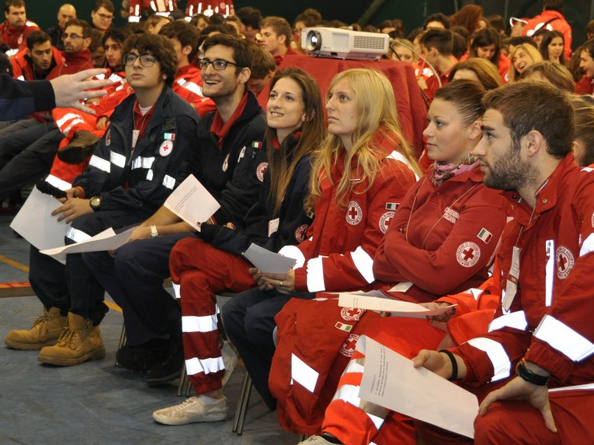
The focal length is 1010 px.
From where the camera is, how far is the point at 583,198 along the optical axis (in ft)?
8.27

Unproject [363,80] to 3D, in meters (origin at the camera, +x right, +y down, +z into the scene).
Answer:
(0.24, -0.52, 3.69)

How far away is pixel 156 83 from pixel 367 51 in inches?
40.5

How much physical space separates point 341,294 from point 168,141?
6.28 ft

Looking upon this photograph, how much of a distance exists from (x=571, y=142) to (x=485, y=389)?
72 cm

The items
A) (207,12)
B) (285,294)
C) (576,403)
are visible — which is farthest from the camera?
(207,12)

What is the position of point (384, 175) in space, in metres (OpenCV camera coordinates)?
(0.31, -0.17, 3.60)

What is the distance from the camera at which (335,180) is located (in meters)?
3.70

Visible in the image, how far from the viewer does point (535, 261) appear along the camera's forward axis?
2661 mm

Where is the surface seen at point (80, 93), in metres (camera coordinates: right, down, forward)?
(-0.60, -0.36, 2.82)

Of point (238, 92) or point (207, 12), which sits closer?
point (238, 92)

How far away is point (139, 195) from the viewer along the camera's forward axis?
15.4 ft

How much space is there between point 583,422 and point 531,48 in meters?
4.79

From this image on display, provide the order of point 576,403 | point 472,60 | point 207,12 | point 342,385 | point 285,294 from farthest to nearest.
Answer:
point 207,12
point 472,60
point 285,294
point 342,385
point 576,403

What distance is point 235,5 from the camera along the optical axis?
1713 centimetres

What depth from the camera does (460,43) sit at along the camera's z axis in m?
7.20

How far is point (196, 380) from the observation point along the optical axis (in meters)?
4.06

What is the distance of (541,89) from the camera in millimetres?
2670

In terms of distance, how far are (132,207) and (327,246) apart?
1.41 meters

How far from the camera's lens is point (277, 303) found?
3691 millimetres

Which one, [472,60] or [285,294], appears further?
[472,60]

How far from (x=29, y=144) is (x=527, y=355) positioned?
5865 mm

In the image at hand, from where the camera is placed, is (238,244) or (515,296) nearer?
(515,296)
